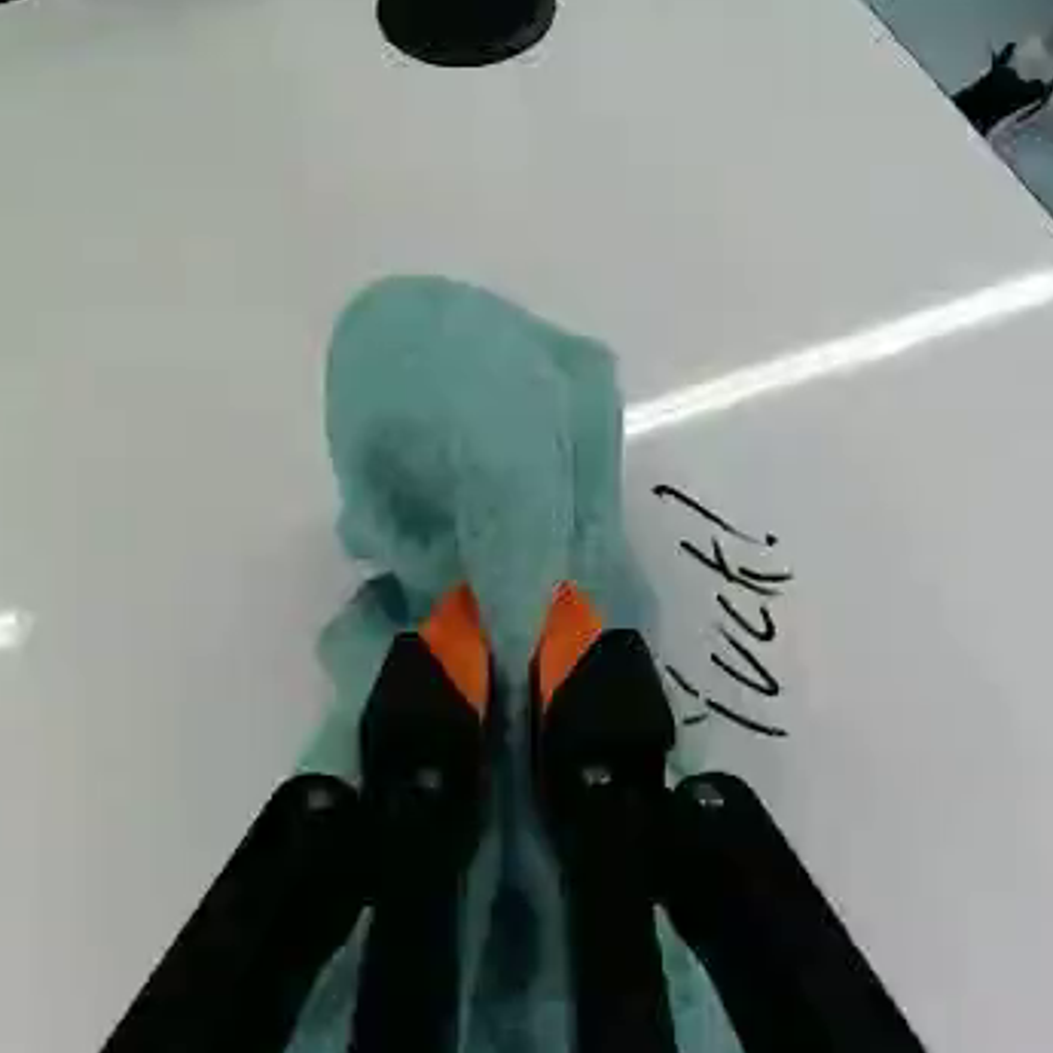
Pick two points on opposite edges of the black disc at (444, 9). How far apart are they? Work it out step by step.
Actual span ≈ 9.1 cm
Opposite edges: (376, 9), (557, 9)
Span in the image = 557 - 376 = 181 px
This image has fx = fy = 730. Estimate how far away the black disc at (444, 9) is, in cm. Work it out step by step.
Depth = focal length * actual span / span in the image = 730 * 9.1 / 181 = 36.7 cm
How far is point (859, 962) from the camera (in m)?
0.10
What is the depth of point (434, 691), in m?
0.12
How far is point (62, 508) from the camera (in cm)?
26.2
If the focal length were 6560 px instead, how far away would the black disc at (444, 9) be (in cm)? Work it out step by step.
Depth = focal length * actual span / span in the image = 6560 * 9.1 / 181 = 329.8 cm
